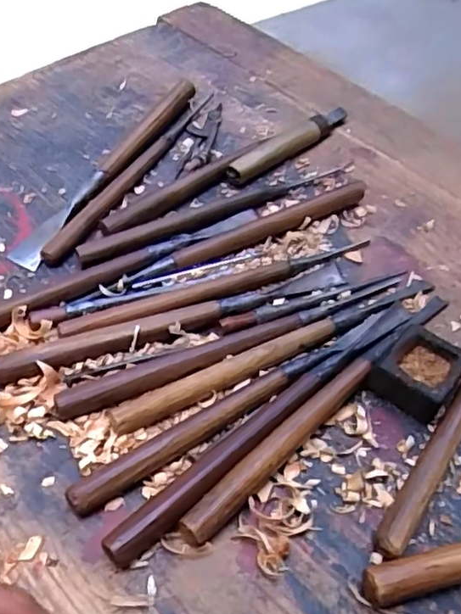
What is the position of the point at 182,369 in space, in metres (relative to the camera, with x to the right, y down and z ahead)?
(-0.031, 0.040, 0.394)

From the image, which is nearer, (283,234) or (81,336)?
(81,336)

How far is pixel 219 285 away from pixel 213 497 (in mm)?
164

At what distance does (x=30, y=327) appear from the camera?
41.2 centimetres

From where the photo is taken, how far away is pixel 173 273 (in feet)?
1.492

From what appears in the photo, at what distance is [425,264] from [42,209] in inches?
12.17

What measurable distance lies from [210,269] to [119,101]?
24.0cm

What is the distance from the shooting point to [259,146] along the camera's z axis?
0.539 metres

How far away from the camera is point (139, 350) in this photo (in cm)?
41.1

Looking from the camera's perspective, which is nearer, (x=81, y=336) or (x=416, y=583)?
(x=416, y=583)

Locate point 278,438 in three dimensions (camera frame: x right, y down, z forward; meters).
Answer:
(0.028, 0.077, 0.359)

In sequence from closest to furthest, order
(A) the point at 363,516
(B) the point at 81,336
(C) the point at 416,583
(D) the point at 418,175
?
(C) the point at 416,583 < (A) the point at 363,516 < (B) the point at 81,336 < (D) the point at 418,175

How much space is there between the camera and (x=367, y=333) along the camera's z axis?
16.85 inches

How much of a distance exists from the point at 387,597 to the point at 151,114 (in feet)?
1.483

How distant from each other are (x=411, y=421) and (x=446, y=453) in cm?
3.6

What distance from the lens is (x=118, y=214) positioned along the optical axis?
48.3 centimetres

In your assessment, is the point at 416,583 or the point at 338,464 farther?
the point at 338,464

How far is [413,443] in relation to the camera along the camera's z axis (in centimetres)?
37.9

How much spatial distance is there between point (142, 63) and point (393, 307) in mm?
386

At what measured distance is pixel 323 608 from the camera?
31.9 centimetres

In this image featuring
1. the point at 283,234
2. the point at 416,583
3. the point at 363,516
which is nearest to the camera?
the point at 416,583

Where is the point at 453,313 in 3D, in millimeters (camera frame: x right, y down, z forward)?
(161, 5, 451)

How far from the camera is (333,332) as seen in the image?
42.5cm
